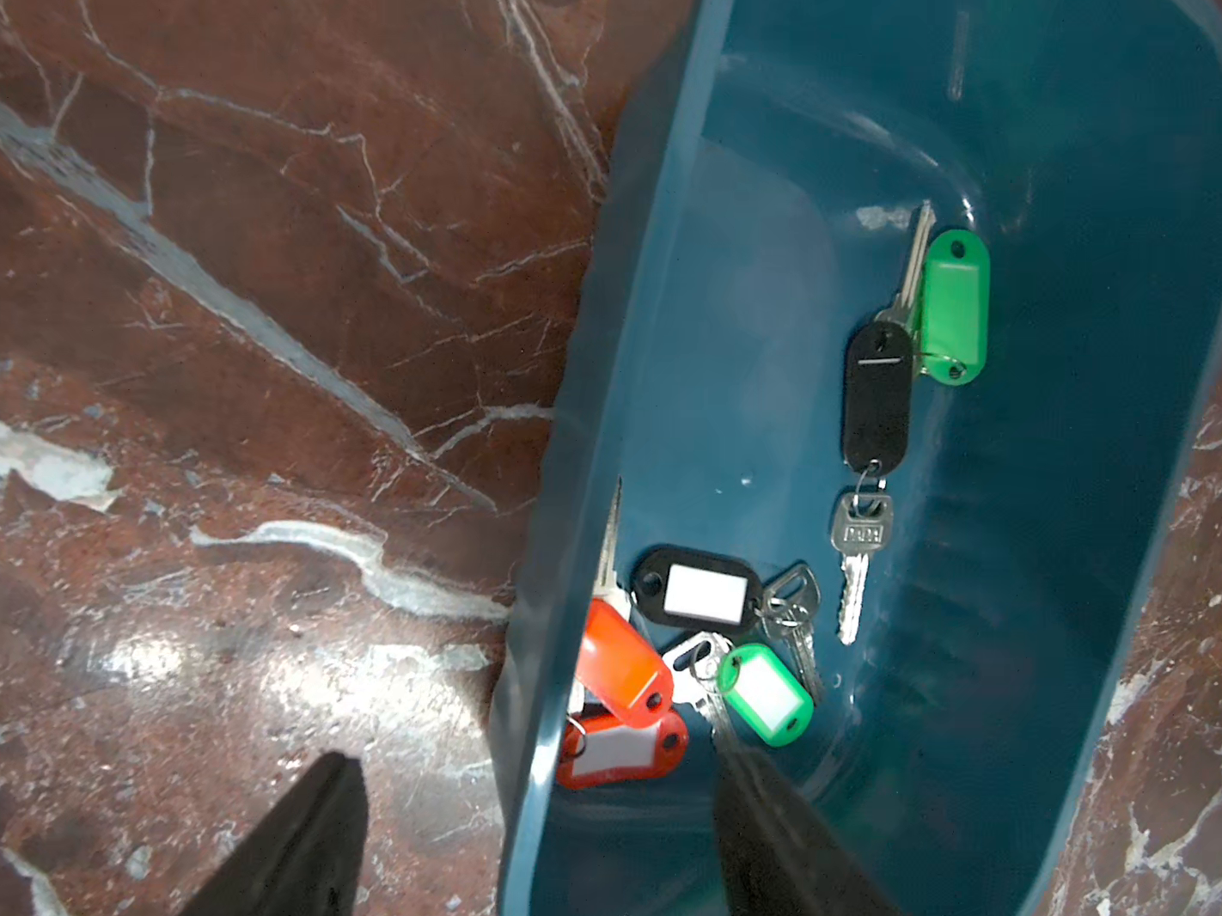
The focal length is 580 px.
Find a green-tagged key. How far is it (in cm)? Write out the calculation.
Pixel: (762, 688)
Endpoints: (739, 715), (790, 672)
Span in the image = sqrt((790 - 739)^2 + (715 - 672)^2) = 67 px
Actual span: about 2.2 cm
Depth = focal length * actual span / span in the image = 580 * 2.2 / 67 = 19.0 cm
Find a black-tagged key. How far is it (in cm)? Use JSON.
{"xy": [882, 345], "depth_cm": 19.1}
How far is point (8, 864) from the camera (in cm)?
14.2
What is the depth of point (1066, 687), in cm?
16.2
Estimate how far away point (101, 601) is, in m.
0.140
